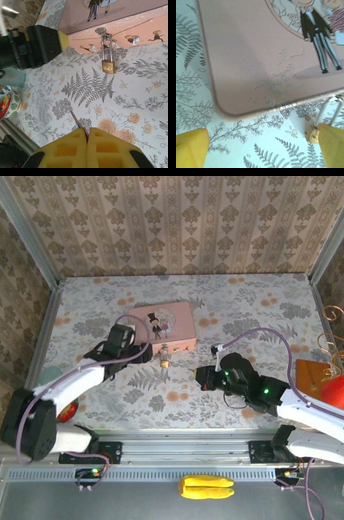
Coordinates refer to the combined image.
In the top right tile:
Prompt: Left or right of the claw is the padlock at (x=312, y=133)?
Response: right

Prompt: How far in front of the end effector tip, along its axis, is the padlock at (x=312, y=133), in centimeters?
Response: 5.9 cm

